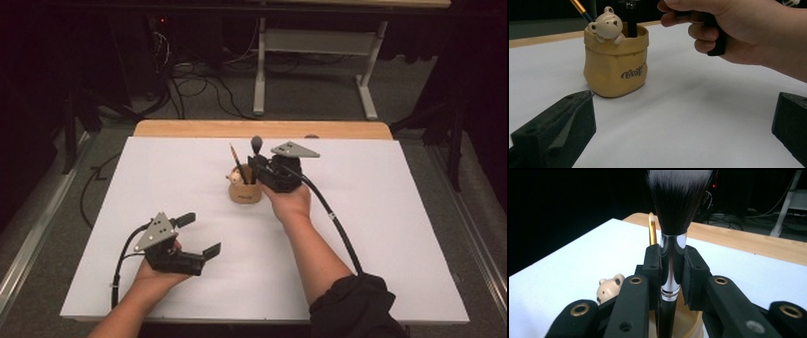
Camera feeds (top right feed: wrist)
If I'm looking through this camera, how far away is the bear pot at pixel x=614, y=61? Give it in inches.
The depth is 8.3 in.

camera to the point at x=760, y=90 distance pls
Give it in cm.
Around 29.7 cm.

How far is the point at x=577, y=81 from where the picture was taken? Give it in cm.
26.1 cm or so.

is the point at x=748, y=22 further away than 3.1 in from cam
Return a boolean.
true

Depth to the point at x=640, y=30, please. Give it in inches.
About 9.8 in from the camera.

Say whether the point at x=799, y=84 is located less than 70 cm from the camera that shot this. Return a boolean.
true

